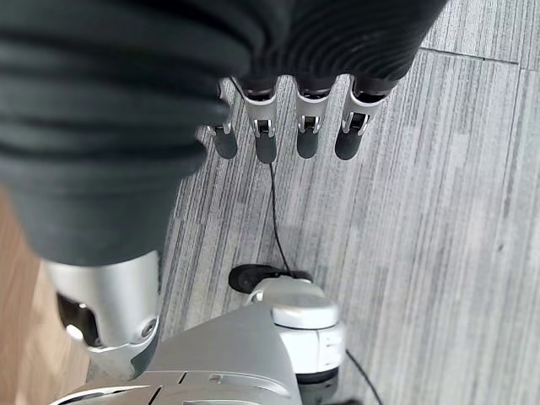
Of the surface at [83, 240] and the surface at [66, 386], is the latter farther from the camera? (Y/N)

Y

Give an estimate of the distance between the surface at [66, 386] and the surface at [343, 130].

They're about 72.5 centimeters apart.

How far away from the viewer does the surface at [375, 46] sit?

7.5 centimeters or so.

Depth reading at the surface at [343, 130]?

Somewhere near 15.9 centimeters.

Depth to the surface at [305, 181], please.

Maybe 59.3 centimeters.

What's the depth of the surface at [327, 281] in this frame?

It's 57.9 centimeters away.

